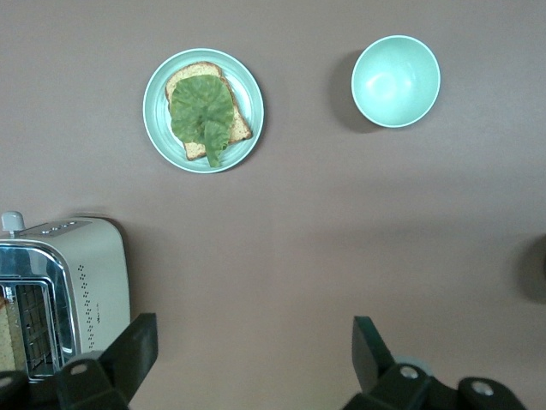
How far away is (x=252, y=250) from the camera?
0.606 m

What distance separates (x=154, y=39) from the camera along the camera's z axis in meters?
0.554

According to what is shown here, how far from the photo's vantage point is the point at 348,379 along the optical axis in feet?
2.097

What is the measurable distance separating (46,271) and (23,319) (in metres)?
0.092

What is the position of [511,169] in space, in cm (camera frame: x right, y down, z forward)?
(41.6, -6.2, 57.1)

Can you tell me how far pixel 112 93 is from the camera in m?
0.569

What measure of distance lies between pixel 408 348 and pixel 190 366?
1.388ft

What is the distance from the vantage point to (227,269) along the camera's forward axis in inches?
24.12

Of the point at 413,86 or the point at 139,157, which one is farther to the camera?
the point at 139,157

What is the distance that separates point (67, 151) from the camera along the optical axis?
1.920 ft

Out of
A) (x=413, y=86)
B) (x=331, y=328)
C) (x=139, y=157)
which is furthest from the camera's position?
(x=331, y=328)

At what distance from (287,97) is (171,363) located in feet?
1.794

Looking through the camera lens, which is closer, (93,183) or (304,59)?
(304,59)

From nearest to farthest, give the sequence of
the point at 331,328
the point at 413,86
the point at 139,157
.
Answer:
the point at 413,86, the point at 139,157, the point at 331,328

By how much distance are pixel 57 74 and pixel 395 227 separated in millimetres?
643

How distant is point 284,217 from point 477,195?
13.50 inches

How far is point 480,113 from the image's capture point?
55.8 centimetres

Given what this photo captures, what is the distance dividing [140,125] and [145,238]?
7.94 inches

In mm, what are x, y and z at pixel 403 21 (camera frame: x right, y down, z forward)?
(213, -299, 540)

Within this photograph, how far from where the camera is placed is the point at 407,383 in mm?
97

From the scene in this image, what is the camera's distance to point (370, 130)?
568 millimetres

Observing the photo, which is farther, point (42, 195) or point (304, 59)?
point (42, 195)

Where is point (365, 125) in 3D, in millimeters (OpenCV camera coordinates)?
(158, -135, 566)
